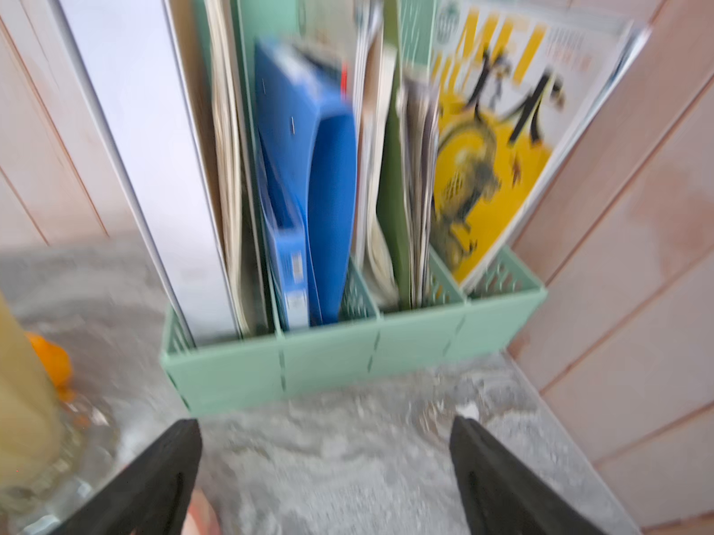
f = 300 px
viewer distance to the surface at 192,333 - 242 mm
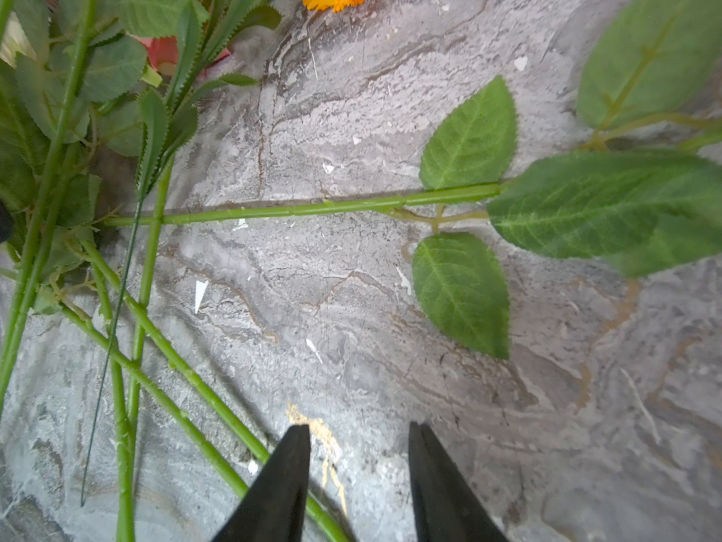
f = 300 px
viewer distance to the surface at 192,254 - 192 mm
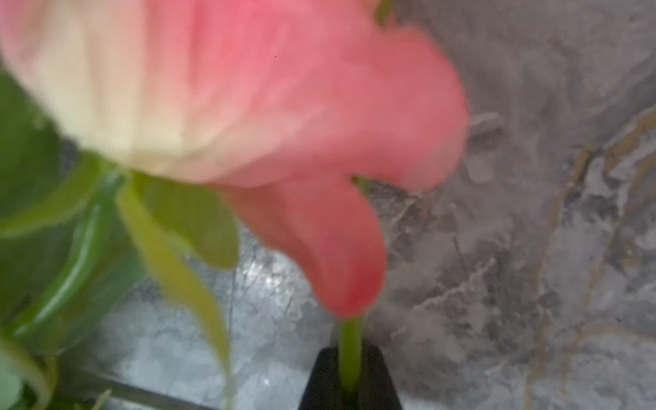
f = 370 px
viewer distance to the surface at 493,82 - 75 mm
